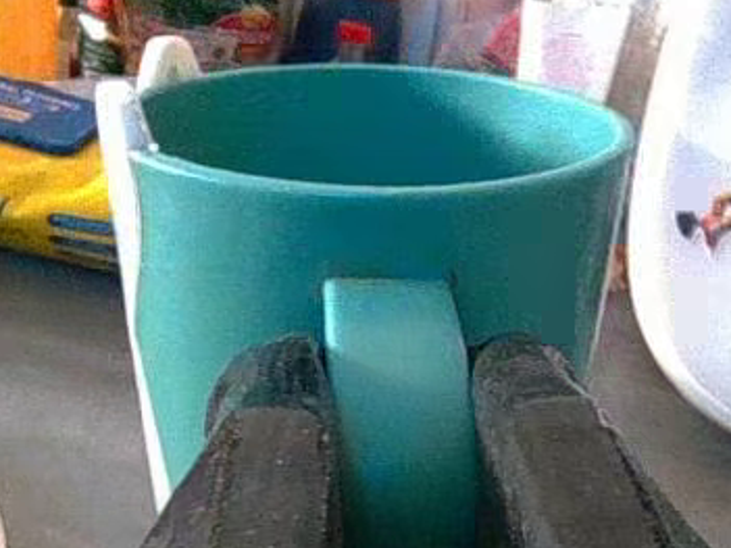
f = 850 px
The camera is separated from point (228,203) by 103 millimetres.
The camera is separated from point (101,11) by 568 millimetres.
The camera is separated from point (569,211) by 108 millimetres.
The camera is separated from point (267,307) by 107 millimetres.
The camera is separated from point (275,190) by 99 millimetres.
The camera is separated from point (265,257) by 104 millimetres.
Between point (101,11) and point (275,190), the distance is 522 millimetres.
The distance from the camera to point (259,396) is 81 millimetres.
